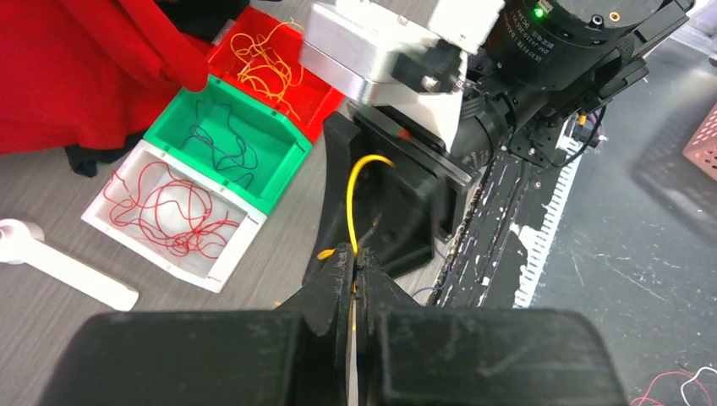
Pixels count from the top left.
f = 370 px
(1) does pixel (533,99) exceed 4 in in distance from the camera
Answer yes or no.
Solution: yes
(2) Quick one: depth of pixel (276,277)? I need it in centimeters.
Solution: Pixel (276,277) sits about 51.7 cm away.
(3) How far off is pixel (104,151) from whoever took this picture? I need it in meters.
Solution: Pixel (104,151) sits about 0.514 m away.
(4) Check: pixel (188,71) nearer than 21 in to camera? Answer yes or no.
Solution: yes
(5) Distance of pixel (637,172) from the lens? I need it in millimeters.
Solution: Looks like 599 mm.
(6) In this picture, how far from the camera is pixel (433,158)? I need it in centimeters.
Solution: I'd say 17.5 cm.
